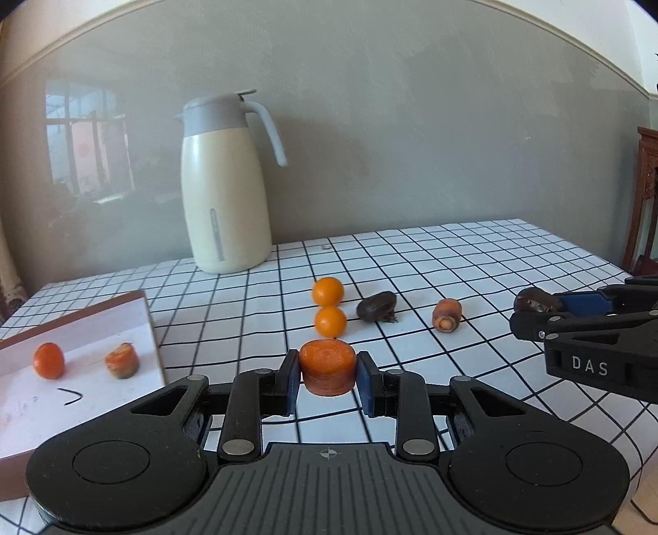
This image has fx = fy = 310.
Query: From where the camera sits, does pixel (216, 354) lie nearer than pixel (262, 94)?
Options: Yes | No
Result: Yes
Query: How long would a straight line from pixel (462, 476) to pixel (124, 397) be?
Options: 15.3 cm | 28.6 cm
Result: 28.6 cm
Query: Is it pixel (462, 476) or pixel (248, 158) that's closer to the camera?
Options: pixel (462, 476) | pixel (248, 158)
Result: pixel (462, 476)
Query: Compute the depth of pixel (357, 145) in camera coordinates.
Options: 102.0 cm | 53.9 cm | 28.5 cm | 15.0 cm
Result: 53.9 cm
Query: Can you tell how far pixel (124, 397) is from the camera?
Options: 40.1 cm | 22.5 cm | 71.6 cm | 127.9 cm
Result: 22.5 cm
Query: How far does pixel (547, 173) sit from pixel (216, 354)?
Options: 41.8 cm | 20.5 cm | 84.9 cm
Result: 84.9 cm
